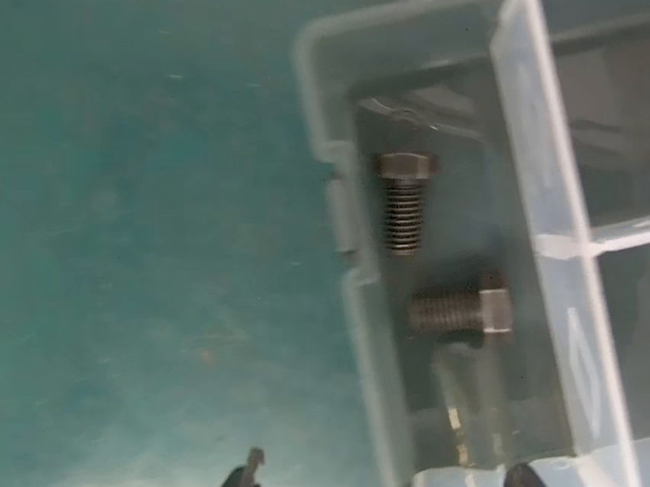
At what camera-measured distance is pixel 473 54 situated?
7.35 inches

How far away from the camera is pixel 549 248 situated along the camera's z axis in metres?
0.166

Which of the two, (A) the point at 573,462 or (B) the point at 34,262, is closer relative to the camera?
(A) the point at 573,462

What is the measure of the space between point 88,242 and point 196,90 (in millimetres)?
71

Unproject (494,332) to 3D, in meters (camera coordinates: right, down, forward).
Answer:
(0.063, 0.030, 0.188)

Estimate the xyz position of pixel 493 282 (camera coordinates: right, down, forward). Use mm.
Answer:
(63, 13, 186)

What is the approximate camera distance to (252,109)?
20.5 centimetres

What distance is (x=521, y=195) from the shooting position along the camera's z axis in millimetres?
185

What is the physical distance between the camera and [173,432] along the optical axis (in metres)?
0.212

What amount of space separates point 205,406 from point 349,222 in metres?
0.087

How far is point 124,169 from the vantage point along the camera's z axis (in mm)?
213

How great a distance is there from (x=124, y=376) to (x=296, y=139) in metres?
0.109

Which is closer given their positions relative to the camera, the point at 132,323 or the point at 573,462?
the point at 573,462

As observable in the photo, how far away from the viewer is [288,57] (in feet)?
0.663

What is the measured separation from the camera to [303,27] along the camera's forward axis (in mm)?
201

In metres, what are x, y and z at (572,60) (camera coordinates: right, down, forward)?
(0.092, -0.064, 0.180)

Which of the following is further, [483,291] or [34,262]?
[34,262]

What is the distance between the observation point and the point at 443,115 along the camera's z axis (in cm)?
19.0

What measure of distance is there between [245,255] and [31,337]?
9.1cm

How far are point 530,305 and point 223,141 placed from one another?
0.131m
